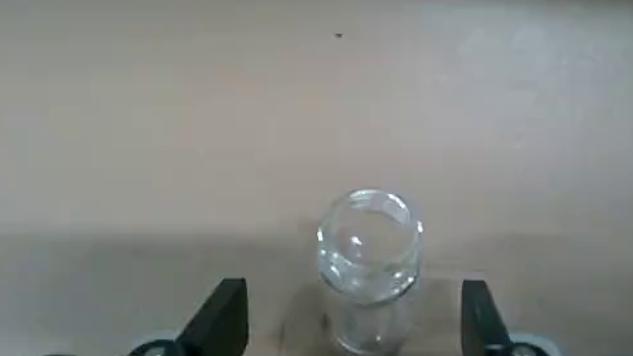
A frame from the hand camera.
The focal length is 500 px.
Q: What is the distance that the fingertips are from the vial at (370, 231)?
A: About 5.0 cm
